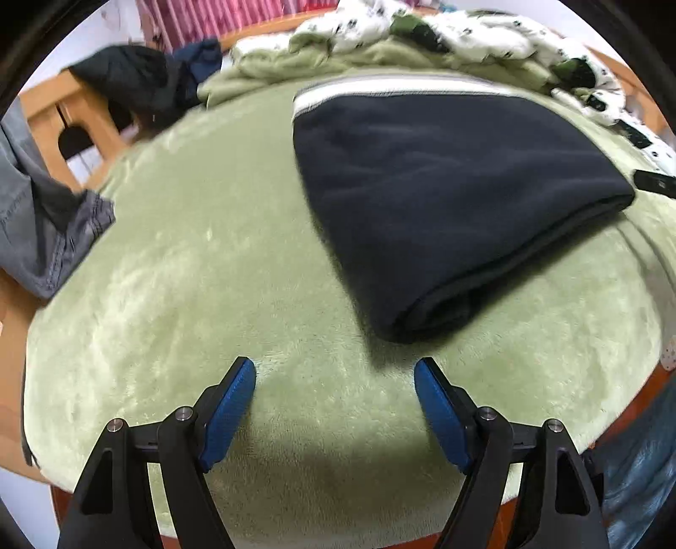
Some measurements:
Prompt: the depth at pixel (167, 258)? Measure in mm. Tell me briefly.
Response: The depth of pixel (167, 258) is 186 mm.

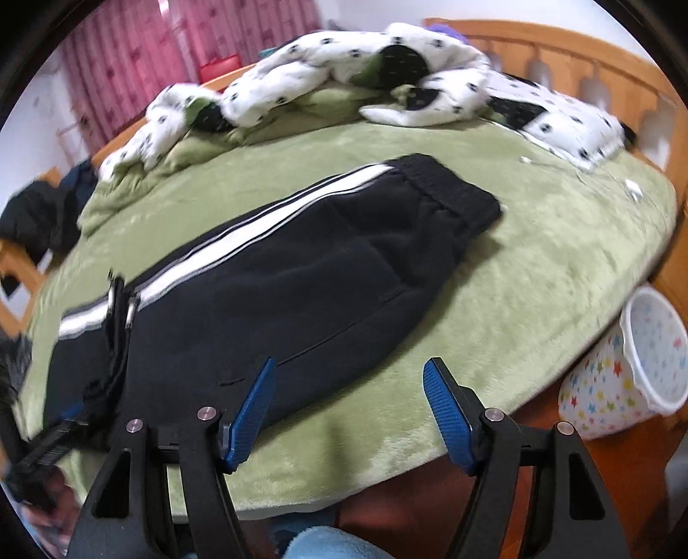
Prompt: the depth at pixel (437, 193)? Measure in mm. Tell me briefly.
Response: The depth of pixel (437, 193) is 227 mm.

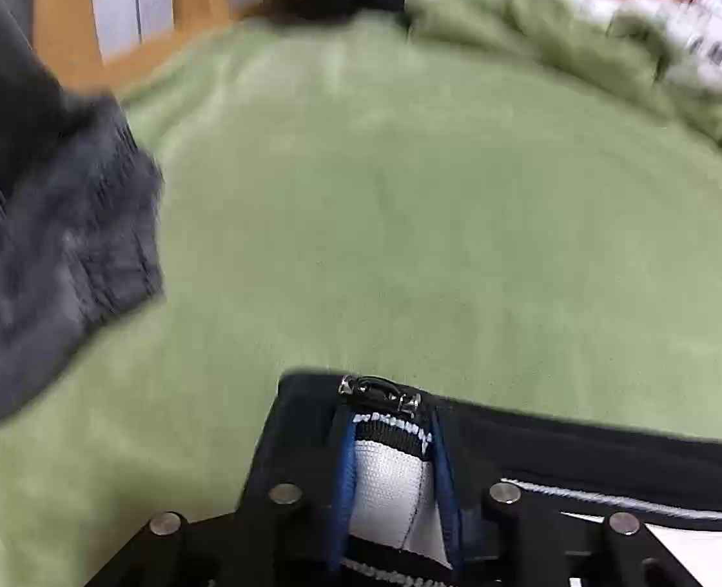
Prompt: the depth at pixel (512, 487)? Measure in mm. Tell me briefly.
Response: The depth of pixel (512, 487) is 73 mm.

